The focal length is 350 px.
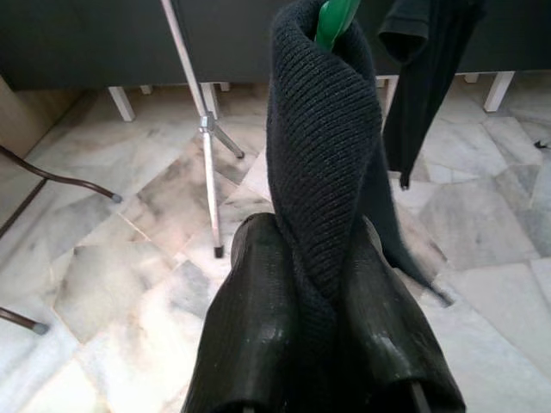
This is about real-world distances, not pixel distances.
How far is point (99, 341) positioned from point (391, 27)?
2.870 feet

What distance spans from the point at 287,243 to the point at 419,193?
3.385 ft

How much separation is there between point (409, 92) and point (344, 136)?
682mm

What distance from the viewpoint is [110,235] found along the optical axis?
1.006m

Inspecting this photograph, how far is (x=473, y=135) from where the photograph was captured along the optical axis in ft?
3.803

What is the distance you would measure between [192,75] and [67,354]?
0.691m

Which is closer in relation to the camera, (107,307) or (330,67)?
(330,67)

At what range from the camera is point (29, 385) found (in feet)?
2.445

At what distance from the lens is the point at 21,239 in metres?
1.018

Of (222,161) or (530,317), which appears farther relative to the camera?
(222,161)

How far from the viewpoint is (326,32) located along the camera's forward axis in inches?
3.02

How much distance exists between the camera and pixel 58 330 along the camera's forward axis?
820 millimetres

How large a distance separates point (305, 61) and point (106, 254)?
3.383ft

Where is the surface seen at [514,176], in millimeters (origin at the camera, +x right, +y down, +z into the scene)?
(698, -84, 1023)

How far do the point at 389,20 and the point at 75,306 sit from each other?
3.039 feet

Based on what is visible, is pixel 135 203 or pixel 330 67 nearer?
pixel 330 67

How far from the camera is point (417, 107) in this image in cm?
68.2

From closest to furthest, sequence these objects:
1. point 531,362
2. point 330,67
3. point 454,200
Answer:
point 330,67 → point 531,362 → point 454,200

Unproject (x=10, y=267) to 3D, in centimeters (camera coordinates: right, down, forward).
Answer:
(-74.2, 17.2, 95.6)

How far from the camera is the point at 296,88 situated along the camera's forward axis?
0.066m

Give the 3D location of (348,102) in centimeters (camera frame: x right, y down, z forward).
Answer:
(1.3, -1.9, 6.5)

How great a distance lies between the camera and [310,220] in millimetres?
65

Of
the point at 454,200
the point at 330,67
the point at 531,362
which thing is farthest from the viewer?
the point at 454,200
